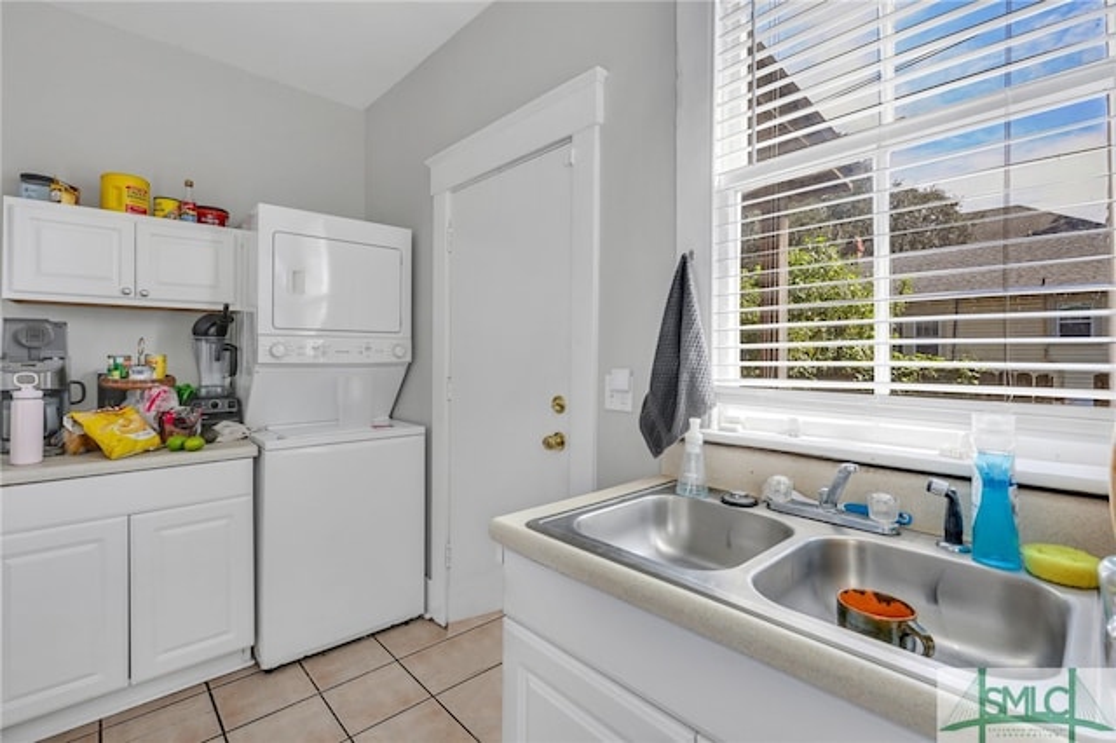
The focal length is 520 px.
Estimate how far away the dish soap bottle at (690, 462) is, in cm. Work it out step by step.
Opposite edges: (691, 418), (697, 497)
True size ≈ 20.9 cm
Size in the image = √((697 - 691)² + (497 - 418)²) = 79 px
Depth = focal length · true size / size in the image = 520 · 20.9 / 79 = 137.6 cm
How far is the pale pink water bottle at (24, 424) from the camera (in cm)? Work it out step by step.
Opposite edges: (28, 372), (26, 465)
True size ≈ 32.2 cm
Size in the image = √((28 - 26)² + (465 - 372)²) = 93 px
Depth = focal length · true size / size in the image = 520 · 32.2 / 93 = 180.0 cm
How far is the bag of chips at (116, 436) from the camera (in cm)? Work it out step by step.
Opposite edges: (69, 416), (161, 444)
True size ≈ 35.9 cm
Size in the image = √((161 - 69)² + (444 - 416)²) = 96 px
Depth = focal length · true size / size in the image = 520 · 35.9 / 96 = 194.5 cm
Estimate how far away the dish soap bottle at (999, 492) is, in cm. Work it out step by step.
Opposite edges: (989, 414), (996, 569)
True size ≈ 27.2 cm
Size in the image = √((996 - 989)² + (569 - 414)²) = 155 px
Depth = focal length · true size / size in the image = 520 · 27.2 / 155 = 91.3 cm
